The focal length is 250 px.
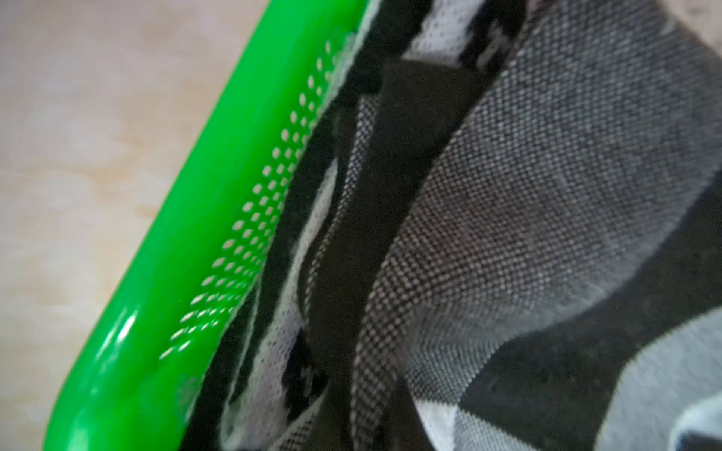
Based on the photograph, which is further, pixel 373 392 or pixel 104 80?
pixel 104 80

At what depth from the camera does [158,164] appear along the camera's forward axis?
156mm

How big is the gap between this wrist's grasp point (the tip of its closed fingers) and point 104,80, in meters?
0.21

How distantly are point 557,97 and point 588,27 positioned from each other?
0.053 ft

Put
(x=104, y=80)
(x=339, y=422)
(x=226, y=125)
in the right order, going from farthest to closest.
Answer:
(x=104, y=80), (x=226, y=125), (x=339, y=422)

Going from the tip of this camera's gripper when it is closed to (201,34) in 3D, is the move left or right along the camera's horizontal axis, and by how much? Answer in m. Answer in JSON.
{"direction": "left", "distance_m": 0.100}

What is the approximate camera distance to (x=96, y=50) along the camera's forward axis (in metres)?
0.15

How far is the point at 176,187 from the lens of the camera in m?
0.08

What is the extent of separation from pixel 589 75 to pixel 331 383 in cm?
10.4

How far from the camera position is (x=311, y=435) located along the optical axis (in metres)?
0.06

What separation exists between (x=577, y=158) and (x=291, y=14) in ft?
0.33

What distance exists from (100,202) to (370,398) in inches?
7.43

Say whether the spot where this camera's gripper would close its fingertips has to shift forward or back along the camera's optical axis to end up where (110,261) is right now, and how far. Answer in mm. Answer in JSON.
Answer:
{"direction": "forward", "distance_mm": 58}

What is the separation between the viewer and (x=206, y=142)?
8.3 centimetres

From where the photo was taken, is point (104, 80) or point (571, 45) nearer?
point (571, 45)

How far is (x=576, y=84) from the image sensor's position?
6.8cm

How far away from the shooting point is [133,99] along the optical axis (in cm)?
15.1

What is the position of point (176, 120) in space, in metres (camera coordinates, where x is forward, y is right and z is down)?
(0.156, -0.116, -0.060)

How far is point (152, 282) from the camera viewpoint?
0.08 m

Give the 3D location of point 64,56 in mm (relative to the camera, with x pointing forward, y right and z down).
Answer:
(143, -170, -89)

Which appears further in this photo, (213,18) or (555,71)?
(213,18)

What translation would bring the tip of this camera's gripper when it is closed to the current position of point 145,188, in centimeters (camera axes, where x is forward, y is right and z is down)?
(6.0, -13.4, -7.1)

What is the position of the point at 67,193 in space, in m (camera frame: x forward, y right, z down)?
(0.147, -0.172, -0.016)

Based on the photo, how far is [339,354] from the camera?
7.1 cm

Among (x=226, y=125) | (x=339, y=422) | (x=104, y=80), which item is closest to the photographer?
(x=339, y=422)

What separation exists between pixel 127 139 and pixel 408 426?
0.658 feet

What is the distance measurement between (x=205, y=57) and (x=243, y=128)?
11.3 cm
